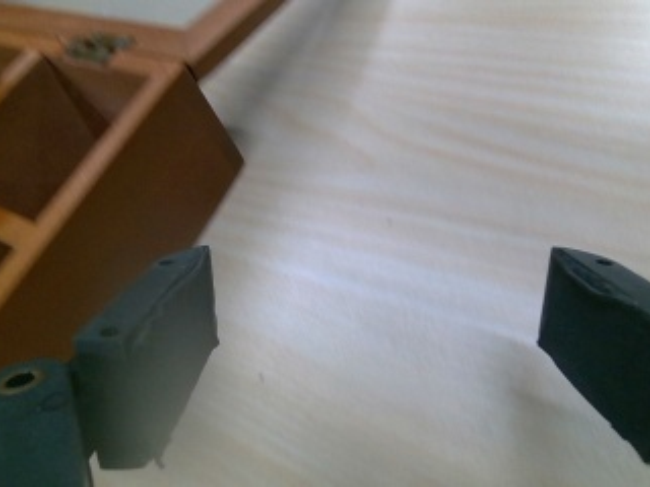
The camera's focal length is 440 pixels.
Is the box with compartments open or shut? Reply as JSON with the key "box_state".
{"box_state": "open"}
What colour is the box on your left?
Reddish brown
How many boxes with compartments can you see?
I can see one box with compartments.
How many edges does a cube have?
Twelve edges
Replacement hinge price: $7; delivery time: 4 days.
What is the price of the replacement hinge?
The replacement hinge costs $7.
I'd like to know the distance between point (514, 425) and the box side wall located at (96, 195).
13.4 centimetres
